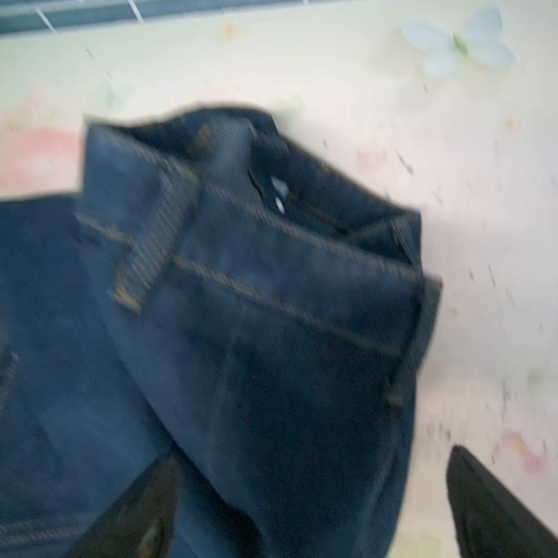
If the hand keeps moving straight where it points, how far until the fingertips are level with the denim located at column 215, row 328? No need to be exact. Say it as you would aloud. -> seventy-two millimetres
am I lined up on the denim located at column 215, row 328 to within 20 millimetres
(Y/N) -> N
